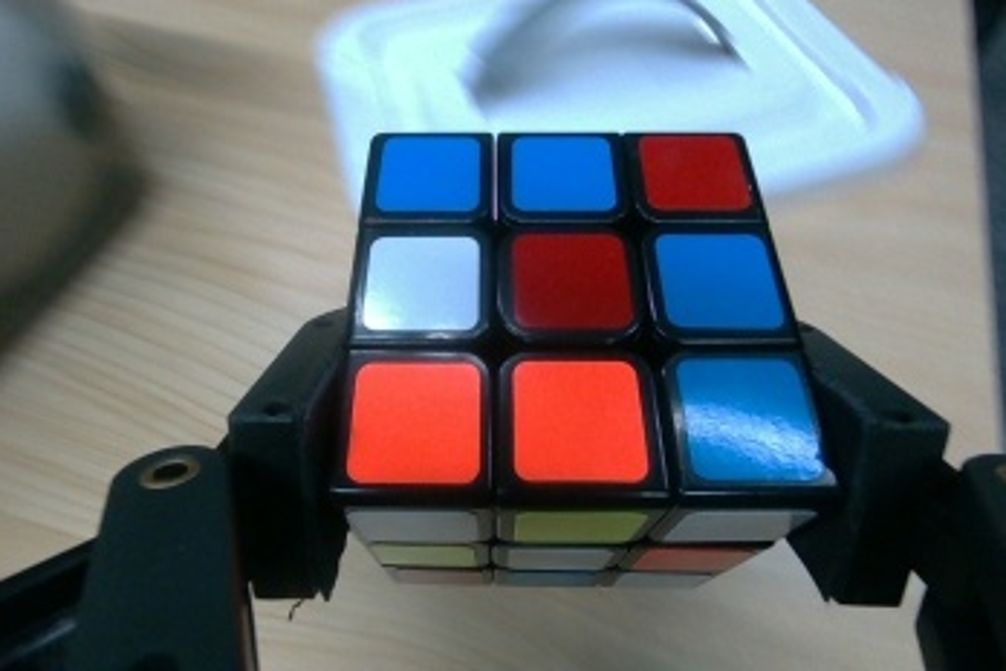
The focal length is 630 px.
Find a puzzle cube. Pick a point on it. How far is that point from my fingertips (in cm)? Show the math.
Where the fingertips would meet: at (539, 371), depth ~ 11.2 cm
Puzzle cube: at (573, 302), depth ~ 8.1 cm
Ahead = object depth - fingertip depth = 8.1 - 11.2 = -3.1 cm
Right of the fingertips ~ 0.2 cm
Down from the fingertips ~ -1.1 cm
Distance = sqrt(ahead**2 + right**2 + down**2) = sqrt((-3.1)**2 + 0.2**2 + (-1.1)**2) = 3.3 cm
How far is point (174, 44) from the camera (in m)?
0.31
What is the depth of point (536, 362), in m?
0.08
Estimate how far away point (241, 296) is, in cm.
22.7
